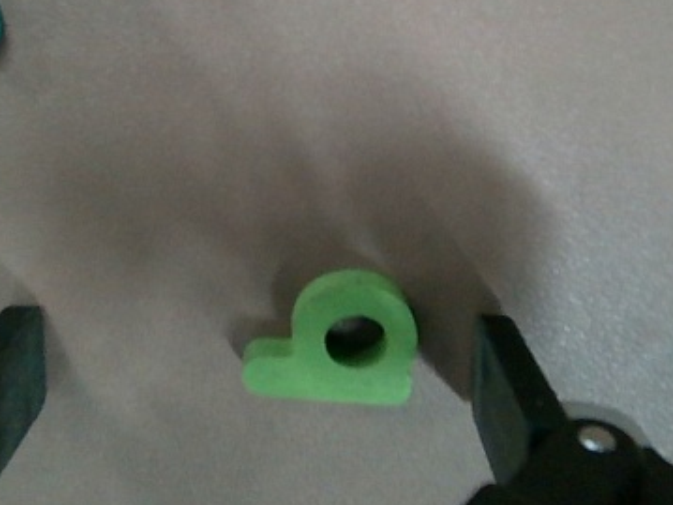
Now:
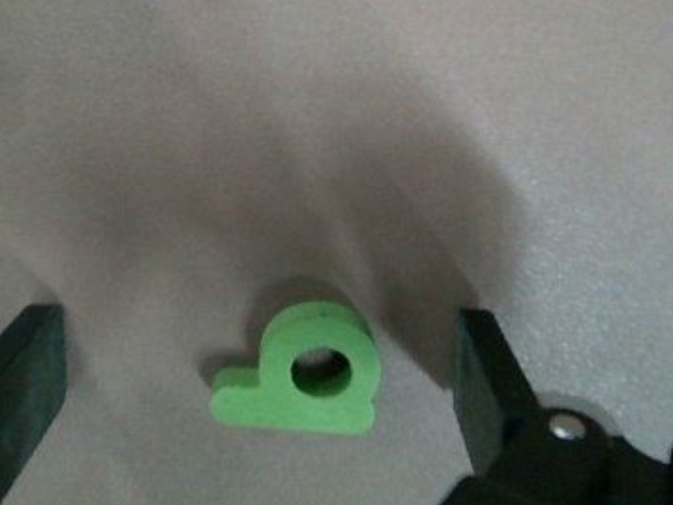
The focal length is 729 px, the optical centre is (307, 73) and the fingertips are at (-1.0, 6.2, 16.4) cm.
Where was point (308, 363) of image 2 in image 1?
[342, 332]
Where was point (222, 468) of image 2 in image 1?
[253, 440]
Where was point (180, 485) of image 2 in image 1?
[211, 458]
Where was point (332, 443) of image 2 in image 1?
[368, 415]
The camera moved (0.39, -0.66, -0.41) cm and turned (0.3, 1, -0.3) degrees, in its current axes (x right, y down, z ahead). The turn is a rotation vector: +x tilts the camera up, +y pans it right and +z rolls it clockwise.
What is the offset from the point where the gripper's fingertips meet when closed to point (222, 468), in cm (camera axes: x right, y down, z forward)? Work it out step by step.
In image 1: (253, 440)
Lens distortion: small
With the camera's turn undone = (253, 440) rotated by (-0.3, -1, 0.3) degrees = (238, 445)
Shift in y = 445 - 468 = -23 px
Pixels from centre = 445 - 73 = 372 px
Depth = (focal length * move down - pixels from centre * move ahead) / shift = (729 * (-0.66) - 372 * (-0.41)) / (-23) = (-481.14 - (-152.52)) / (-23) = -328.62 / (-23) = 14.3 cm
Right of the camera = (x - centre x) * depth / focal length = (222 - 307) * 14.3 / 729 = -1.7 cm
Down from the camera = (y - centre y) * depth / focal length = (468 - 73) * 14.3 / 729 = 7.7 cm
Offset = (right, down, depth) - fingertips = (-1.7, 7.7, 14.3) - (-1.0, 6.2, 16.4) = (-0.7, 1.5, -2.1) cm
Would closing now pinch that exact spot? maybe
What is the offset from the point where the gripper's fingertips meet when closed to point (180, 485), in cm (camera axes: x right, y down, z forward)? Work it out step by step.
In image 1: (211, 458)
Lens distortion: small
With the camera's turn undone = (211, 458) rotated by (-0.3, -1, 0.3) degrees = (196, 463)
Shift in y = 463 - 485 = -22 px
Pixels from centre = 463 - 73 = 390 px
Depth = (focal length * move down - pixels from centre * move ahead) / shift = (729 * (-0.66) - 390 * (-0.41)) / (-22) = (-481.14 - (-159.9)) / (-22) = -321.24 / (-22) = 14.6 cm
Right of the camera = (x - centre x) * depth / focal length = (180 - 307) * 14.6 / 729 = -2.5 cm
Down from the camera = (y - centre y) * depth / focal length = (485 - 73) * 14.6 / 729 = 8.3 cm
Offset = (right, down, depth) - fingertips = (-2.5, 8.3, 14.6) - (-1.0, 6.2, 16.4) = (-1.5, 2.1, -1.8) cm
Would closing now pinch that exact spot? no
